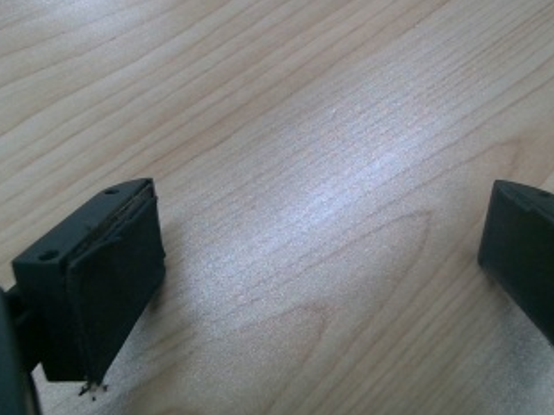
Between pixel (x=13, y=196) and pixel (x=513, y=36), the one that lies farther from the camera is pixel (x=513, y=36).
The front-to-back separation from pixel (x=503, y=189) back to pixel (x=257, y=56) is 52 mm.
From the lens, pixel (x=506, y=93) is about 122 mm away.
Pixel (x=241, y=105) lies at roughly 121 mm from the camera.
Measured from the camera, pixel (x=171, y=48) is 132 mm away.
